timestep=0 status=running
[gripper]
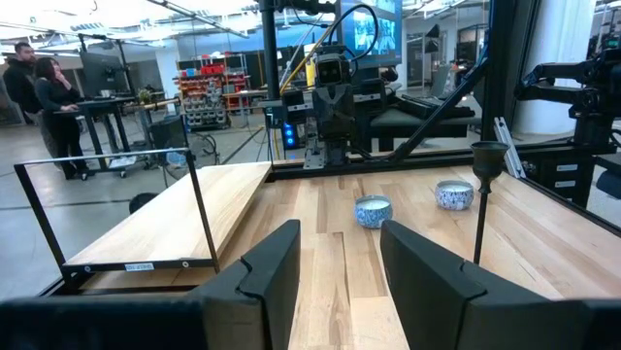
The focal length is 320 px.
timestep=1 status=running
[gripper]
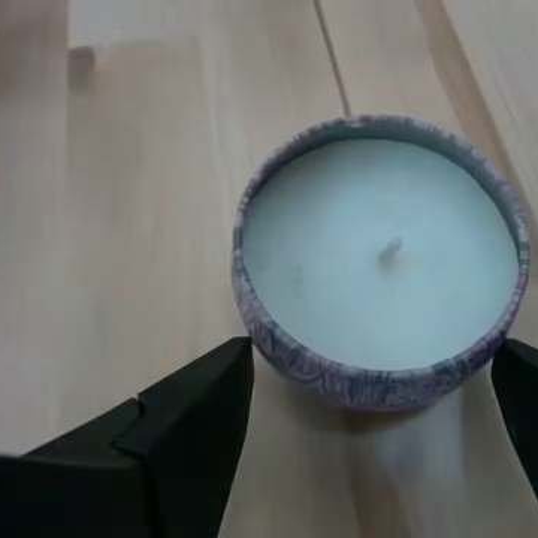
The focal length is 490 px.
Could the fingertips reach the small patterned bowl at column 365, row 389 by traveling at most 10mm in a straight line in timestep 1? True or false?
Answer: False.
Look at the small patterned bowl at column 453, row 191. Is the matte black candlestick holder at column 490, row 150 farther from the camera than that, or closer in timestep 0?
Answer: Closer.
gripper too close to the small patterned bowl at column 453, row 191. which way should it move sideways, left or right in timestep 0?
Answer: Left.
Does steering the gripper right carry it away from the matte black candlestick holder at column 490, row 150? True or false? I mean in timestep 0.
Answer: False.
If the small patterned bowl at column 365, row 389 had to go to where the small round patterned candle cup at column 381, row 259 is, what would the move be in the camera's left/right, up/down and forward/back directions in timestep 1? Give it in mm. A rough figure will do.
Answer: 4mm to the right, 24mm up, 11mm forward.
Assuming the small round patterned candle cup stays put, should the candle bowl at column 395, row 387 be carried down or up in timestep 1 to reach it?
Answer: Up.
